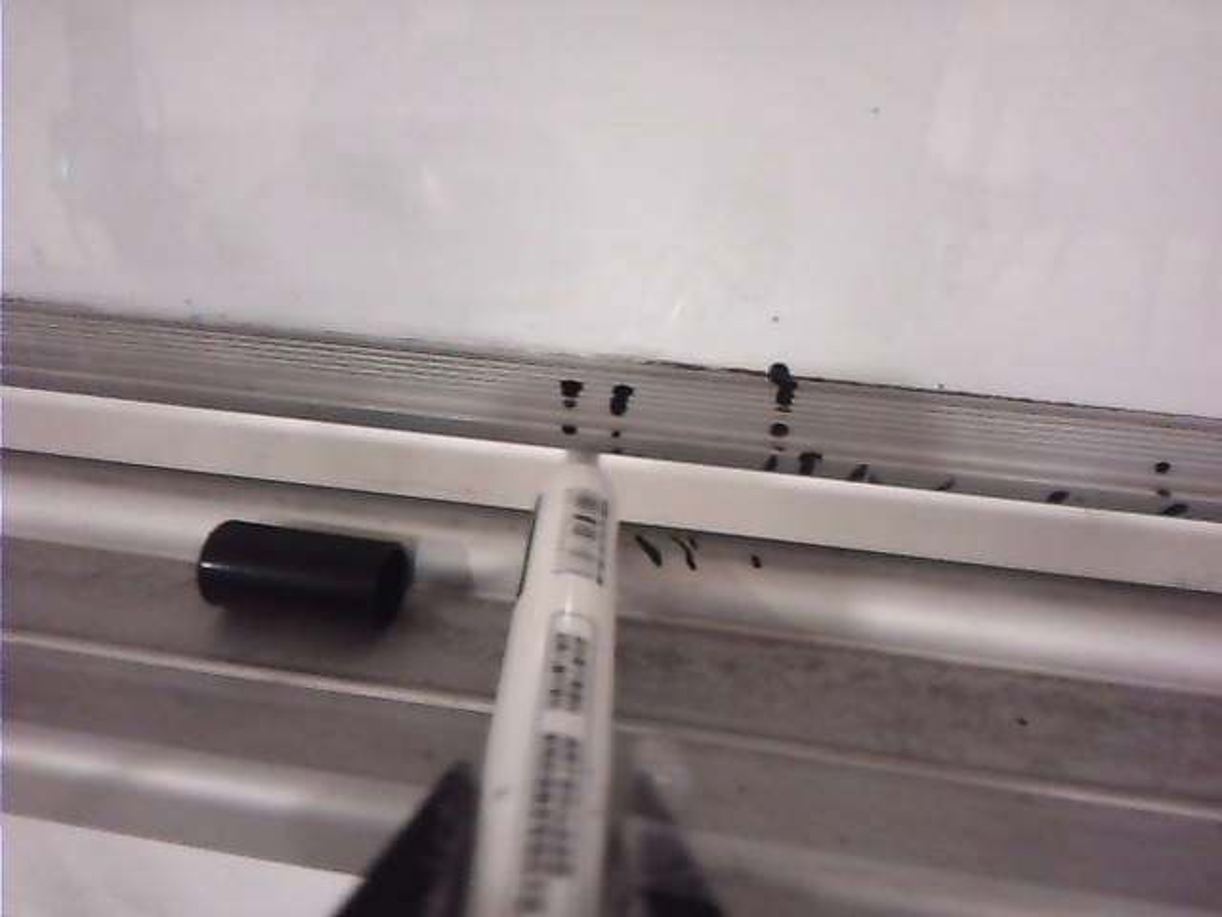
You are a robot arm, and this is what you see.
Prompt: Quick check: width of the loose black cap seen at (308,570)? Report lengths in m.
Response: 0.015m or so.

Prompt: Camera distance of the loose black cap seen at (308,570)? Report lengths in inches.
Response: Approximately 5.7in.

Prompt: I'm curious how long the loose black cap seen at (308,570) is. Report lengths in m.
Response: Best guess, 0.037m.

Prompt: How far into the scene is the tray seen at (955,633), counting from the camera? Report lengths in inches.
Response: Roughly 5.7in.

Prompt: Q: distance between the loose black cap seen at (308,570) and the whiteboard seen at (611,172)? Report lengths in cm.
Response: They're about 8.1cm apart.

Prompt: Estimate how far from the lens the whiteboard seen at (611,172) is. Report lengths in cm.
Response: Around 13.1cm.

